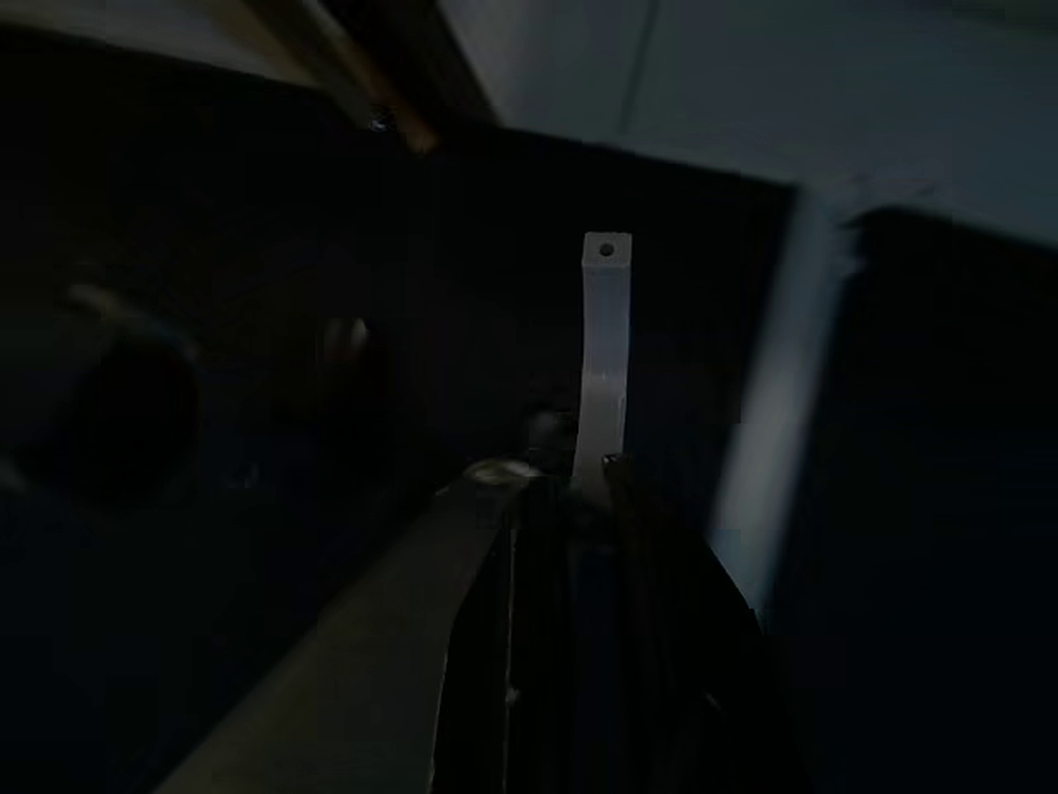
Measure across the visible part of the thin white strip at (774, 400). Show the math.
Physical span ≈ 5.5 cm
Endpoints: (748, 394), (812, 410)
Span in the image = √((812 − 748)² + (410 − 394)²) = 66 px
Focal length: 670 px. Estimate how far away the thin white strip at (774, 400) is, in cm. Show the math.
Distance = focal length × physical span / span in the image = 670 × 5.5 / 66 = 55.8 cm
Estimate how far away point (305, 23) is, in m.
0.471
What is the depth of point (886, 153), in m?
0.563
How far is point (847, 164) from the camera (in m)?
0.567
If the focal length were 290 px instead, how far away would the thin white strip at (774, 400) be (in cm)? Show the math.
Distance = focal length × physical span / span in the image = 290 × 5.5 / 66 = 24.2 cm
